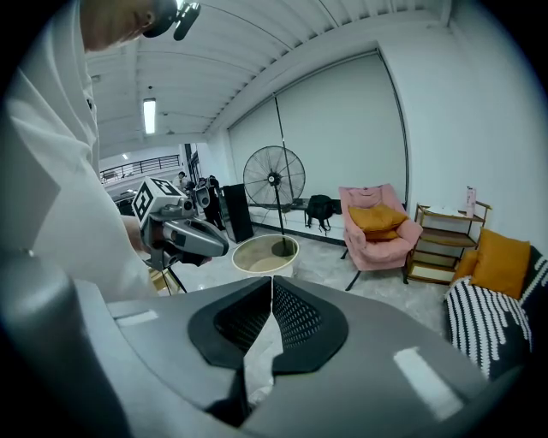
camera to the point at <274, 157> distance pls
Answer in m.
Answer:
1.48 m
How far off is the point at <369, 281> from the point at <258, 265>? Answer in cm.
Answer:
116 cm
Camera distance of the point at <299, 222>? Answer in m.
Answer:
2.10 m
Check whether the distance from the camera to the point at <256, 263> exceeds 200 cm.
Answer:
no
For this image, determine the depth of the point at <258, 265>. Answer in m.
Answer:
1.34 m
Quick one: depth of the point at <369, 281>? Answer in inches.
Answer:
40 in
